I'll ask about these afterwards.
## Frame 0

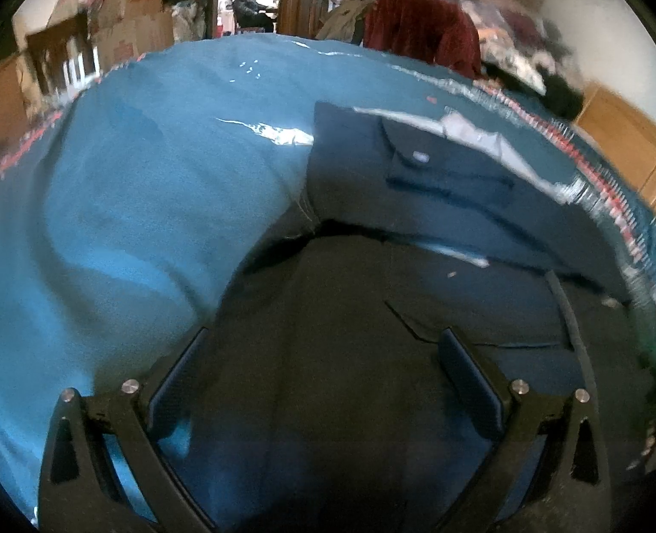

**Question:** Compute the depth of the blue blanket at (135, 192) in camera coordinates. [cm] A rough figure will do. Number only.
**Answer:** 14

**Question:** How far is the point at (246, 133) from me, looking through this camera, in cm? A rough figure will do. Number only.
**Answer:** 21

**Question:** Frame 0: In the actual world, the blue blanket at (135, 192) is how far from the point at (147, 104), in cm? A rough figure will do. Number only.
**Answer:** 17

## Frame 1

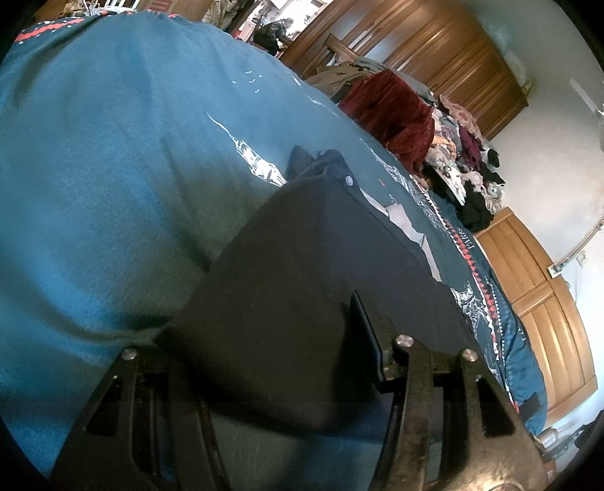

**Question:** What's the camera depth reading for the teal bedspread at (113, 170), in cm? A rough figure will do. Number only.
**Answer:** 8

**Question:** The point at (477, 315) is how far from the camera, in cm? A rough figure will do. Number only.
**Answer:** 43

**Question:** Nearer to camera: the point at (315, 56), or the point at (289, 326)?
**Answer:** point at (289, 326)

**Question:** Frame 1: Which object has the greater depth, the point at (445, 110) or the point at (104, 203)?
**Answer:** point at (445, 110)

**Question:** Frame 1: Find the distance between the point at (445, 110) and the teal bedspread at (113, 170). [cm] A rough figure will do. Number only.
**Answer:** 205

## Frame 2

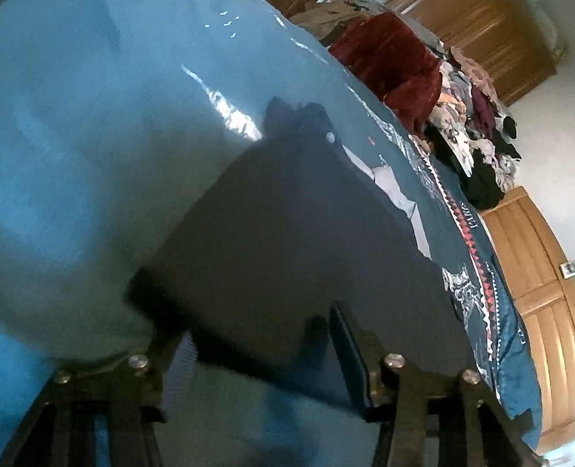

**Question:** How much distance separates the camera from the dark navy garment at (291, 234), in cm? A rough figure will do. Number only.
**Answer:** 15

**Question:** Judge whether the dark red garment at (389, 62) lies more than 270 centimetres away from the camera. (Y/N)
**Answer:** N

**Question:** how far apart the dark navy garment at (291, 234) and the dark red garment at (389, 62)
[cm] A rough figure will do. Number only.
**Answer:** 143

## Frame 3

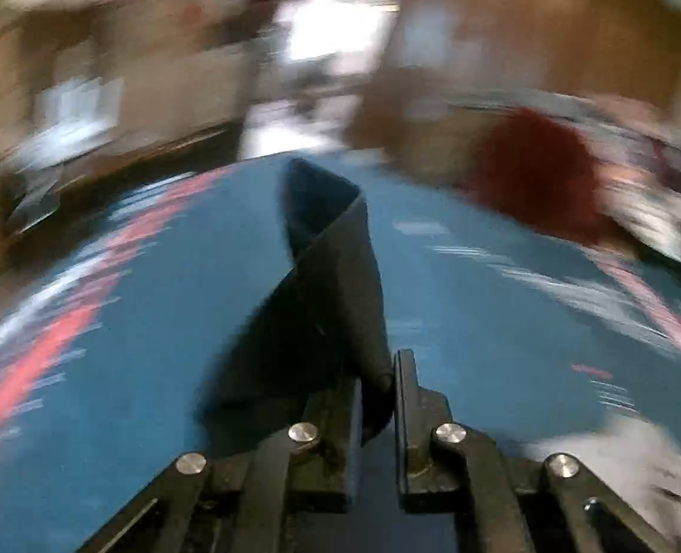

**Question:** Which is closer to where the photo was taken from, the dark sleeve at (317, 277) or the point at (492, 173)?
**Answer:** dark sleeve at (317, 277)

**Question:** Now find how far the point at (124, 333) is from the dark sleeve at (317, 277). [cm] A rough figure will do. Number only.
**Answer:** 22

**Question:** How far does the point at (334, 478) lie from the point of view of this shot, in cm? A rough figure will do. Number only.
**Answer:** 7

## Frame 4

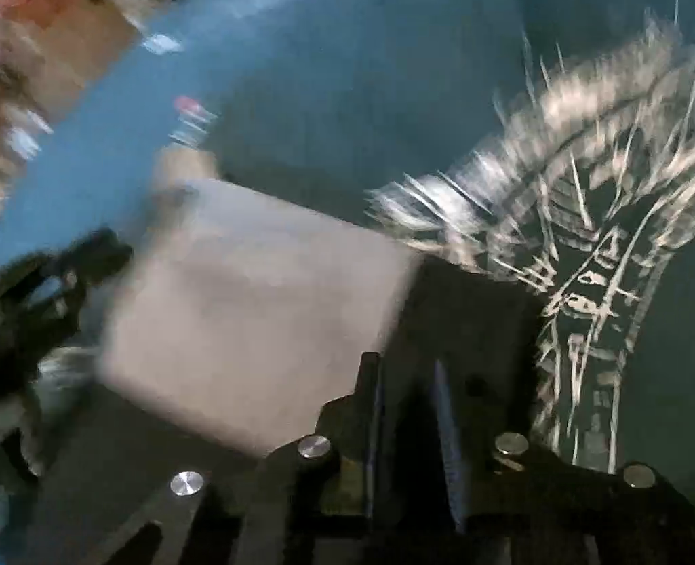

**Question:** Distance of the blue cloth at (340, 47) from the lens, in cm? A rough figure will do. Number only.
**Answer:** 29

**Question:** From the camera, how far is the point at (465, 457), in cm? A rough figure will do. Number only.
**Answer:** 7

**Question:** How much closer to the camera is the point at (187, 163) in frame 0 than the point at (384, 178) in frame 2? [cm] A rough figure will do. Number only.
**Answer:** 22

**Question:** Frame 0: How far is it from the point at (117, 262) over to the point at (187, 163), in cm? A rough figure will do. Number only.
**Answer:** 10

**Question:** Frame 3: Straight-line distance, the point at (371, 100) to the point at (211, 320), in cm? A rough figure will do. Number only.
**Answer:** 179

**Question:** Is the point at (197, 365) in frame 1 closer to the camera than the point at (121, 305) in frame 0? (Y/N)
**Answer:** Y

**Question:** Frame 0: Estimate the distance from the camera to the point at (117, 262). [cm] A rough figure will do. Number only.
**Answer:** 11

